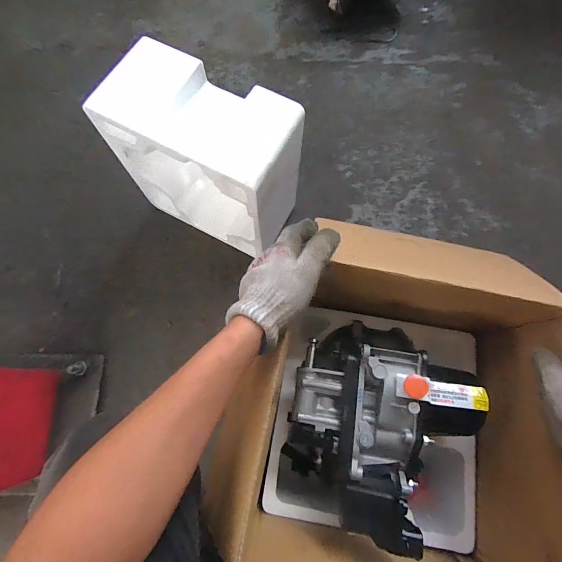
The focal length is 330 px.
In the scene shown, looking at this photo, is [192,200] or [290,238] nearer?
[290,238]

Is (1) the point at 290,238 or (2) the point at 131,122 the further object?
(2) the point at 131,122

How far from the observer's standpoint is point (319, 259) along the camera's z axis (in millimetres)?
330

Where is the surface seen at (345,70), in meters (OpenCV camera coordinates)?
(0.155, -0.504, 0.796)

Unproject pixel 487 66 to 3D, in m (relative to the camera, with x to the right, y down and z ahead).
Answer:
(0.495, -0.513, 0.798)

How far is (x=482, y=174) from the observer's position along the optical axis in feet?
2.544

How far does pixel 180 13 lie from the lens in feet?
2.852

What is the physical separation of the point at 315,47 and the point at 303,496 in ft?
3.216

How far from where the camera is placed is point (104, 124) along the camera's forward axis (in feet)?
1.555

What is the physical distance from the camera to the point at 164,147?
440 mm

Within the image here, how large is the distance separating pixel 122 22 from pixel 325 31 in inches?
20.84

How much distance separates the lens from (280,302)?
1.022ft

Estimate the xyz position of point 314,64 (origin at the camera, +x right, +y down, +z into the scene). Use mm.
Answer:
(83, -532, 816)

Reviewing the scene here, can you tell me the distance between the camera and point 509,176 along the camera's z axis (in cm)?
74.3

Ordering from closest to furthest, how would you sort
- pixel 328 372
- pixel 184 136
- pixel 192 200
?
1. pixel 328 372
2. pixel 184 136
3. pixel 192 200

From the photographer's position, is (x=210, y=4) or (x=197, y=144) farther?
(x=210, y=4)

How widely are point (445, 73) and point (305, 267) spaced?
0.787 metres

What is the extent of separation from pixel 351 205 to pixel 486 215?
281 millimetres

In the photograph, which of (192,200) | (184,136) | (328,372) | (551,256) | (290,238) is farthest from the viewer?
(551,256)

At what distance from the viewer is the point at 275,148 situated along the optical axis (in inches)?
17.36

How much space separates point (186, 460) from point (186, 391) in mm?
54

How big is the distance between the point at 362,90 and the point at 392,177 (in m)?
0.231

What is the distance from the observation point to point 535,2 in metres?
1.006
